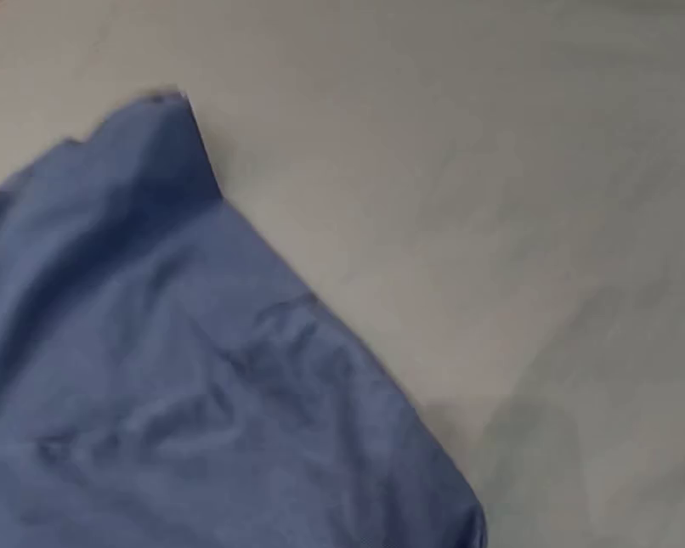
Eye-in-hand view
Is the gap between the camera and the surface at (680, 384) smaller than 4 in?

No

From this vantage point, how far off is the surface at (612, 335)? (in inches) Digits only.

6.0

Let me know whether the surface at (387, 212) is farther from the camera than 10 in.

No

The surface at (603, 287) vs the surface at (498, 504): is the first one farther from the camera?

Yes

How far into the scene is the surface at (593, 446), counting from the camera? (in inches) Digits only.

5.1

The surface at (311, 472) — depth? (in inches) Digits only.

5.2

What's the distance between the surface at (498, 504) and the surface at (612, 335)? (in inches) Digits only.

3.0

